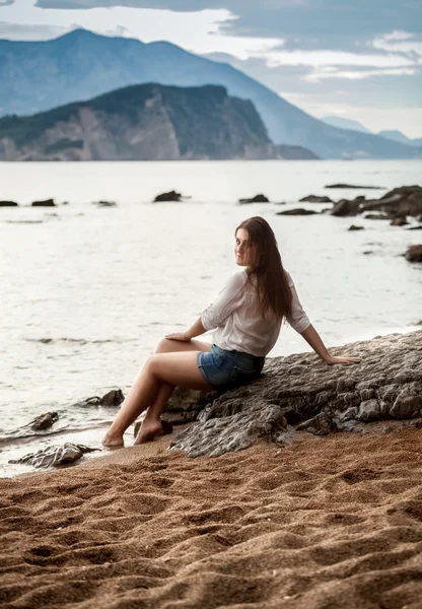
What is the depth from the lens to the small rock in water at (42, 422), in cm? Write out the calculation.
Edge pixels: (31, 429), (58, 415)
True size parallel to the image plane ~ 31.1 cm
Apparent size = sqrt((58 - 31)**2 + (429 - 415)**2) = 30 px
Focal length ~ 800 px
Depth = focal length * true size / apparent size = 800 * 31.1 / 30 = 829.3 cm
